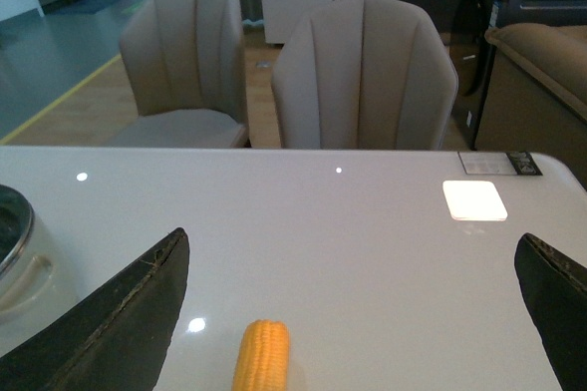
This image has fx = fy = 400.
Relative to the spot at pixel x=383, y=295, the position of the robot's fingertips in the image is higher.
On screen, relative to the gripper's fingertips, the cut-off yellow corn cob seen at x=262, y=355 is lower.
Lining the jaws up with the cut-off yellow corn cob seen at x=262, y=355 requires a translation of 6.0 centimeters left and 27.0 centimeters down.
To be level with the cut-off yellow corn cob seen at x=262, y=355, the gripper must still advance 14.6 centimeters.
